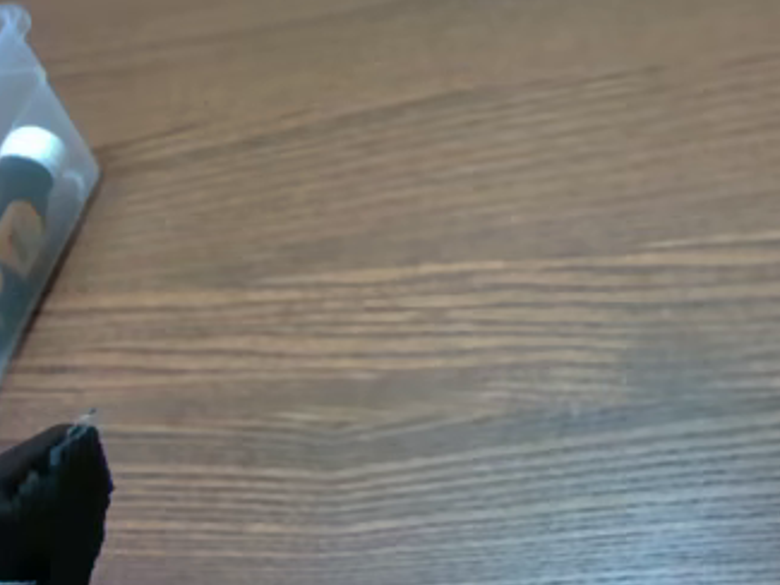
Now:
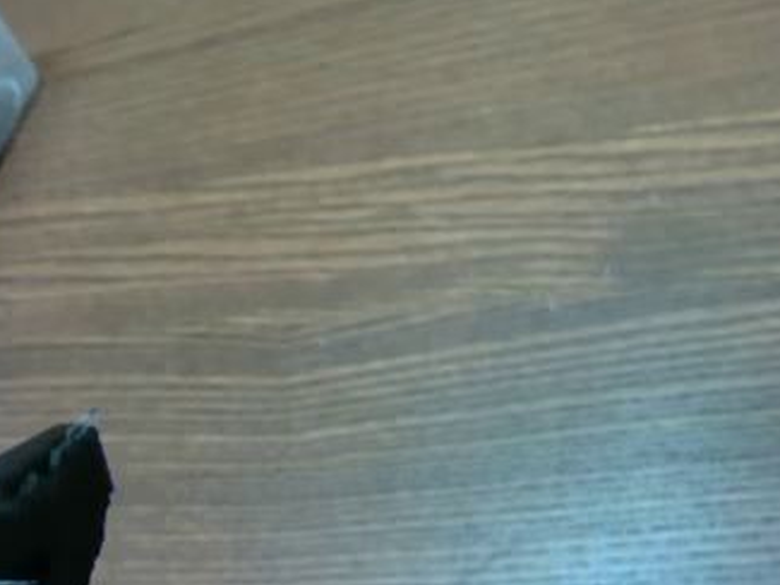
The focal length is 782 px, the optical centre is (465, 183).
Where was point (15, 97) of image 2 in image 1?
[80, 191]
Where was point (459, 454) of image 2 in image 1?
[492, 550]
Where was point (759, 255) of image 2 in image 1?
[761, 369]
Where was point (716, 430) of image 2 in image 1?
[721, 534]
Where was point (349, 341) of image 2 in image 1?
[391, 439]
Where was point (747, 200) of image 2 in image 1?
[750, 316]
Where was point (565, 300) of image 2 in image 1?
[586, 407]
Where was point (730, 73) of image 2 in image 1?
[736, 191]
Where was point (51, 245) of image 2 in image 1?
[116, 336]
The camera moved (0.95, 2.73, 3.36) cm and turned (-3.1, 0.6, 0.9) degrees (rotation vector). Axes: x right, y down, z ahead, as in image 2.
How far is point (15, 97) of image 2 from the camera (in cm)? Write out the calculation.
In image 1: (80, 191)
Lens distortion: small
Without the rotation = (80, 191) rotated by (3.1, -0.6, -0.9) degrees = (69, 155)
Parallax in y = 155 - 97 = 58 px
Pixels from centre = 155 - 183 = -28 px
Depth = (focal length × move down - pixels from centre × move ahead) / parallax = (782 × 2.73 - (-28) × 3.36) / 58 = (2134.86 - (-94.08)) / 58 = 2228.94 / 58 = 38.4 cm
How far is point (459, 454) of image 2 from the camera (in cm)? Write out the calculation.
In image 1: (492, 550)
Lens distortion: small
Without the rotation = (492, 550) rotated by (3.1, -0.6, -0.9) degrees = (489, 499)
Parallax in y = 499 - 454 = 45 px
Pixels from centre = 499 - 183 = 316 px
Depth = (focal length × move down - pixels from centre × move ahead) / parallax = (782 × 2.73 - 316 × 3.36) / 45 = (2134.86 - 1061.76) / 45 = 1073.1 / 45 = 23.8 cm
